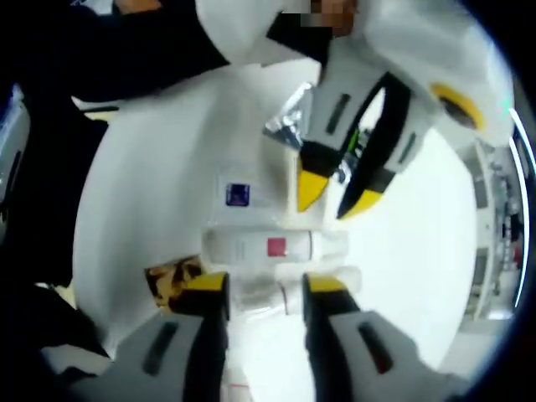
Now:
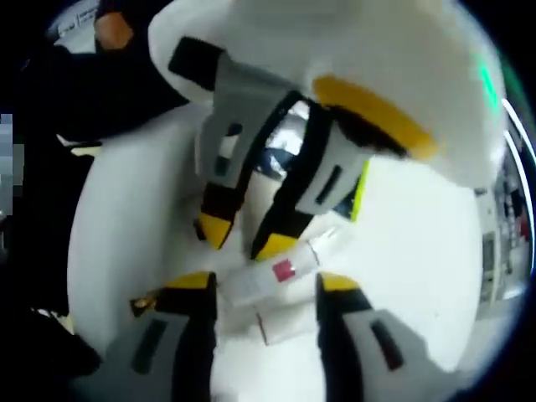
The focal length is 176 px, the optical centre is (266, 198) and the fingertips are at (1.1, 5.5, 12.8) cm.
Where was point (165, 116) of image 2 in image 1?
[191, 84]
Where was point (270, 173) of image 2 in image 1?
[295, 144]
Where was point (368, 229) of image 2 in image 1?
[370, 226]
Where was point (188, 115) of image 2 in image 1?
[219, 84]
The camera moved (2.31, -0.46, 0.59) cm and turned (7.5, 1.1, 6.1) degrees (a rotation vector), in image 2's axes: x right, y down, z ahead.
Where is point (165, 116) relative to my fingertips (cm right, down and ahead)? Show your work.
Match in image 1: (191, 84)
Lens distortion: too large to triangulate
Depth by eye ≈ 19.4 cm
Right of the camera ≈ -14.0 cm
Down from the camera ≈ -11.3 cm
Offset = (right, down, depth) - fingertips = (-14.0, -11.3, 19.4) - (1.1, 5.5, 12.8) = (-15.1, -16.8, 6.6) cm
Would closing now pinch that exact spot? no
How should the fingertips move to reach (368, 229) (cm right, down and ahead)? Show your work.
Match in image 1: (370, 226)
Lens distortion: too large to triangulate
Depth by eye ≈ 18.1 cm
Right of the camera ≈ 12.2 cm
Down from the camera ≈ 3.6 cm
Offset = (right, down, depth) - fingertips = (12.2, 3.6, 18.1) - (1.1, 5.5, 12.8) = (11.1, -1.9, 5.3) cm
Would closing now pinch that exact spot? no
